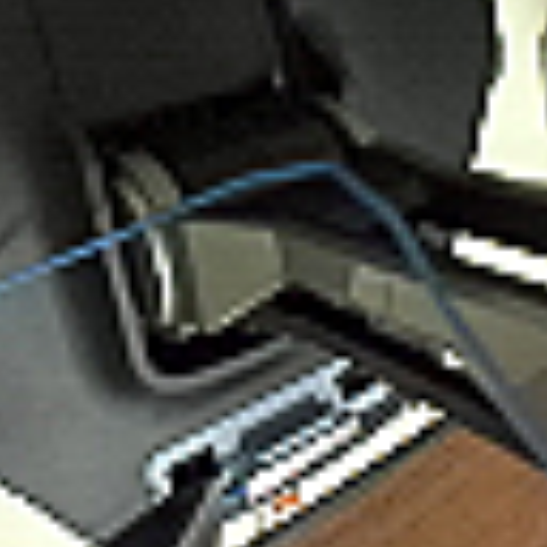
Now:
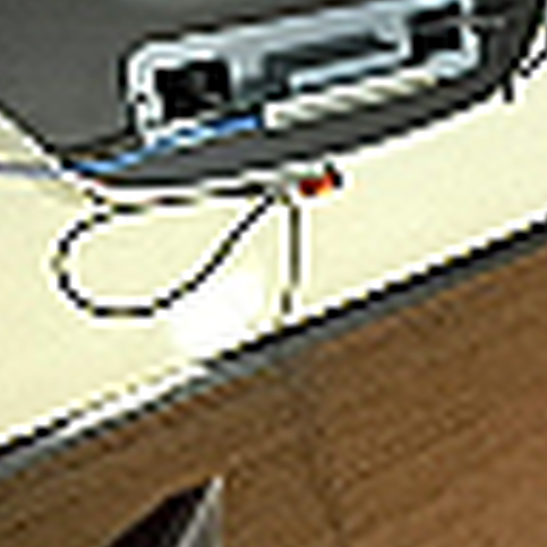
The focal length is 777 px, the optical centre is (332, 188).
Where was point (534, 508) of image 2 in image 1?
out of view
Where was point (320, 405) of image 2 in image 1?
out of view
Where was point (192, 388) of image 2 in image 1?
out of view
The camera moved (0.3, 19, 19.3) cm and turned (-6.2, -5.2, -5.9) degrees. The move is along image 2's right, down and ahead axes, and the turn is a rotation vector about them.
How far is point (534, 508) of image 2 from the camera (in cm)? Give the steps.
In image 1: out of view, so can't triangulate
Depth by eye ≈ 133.6 cm
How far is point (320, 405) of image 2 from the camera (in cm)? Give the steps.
In image 1: out of view, so can't triangulate
Depth by eye ≈ 101.4 cm
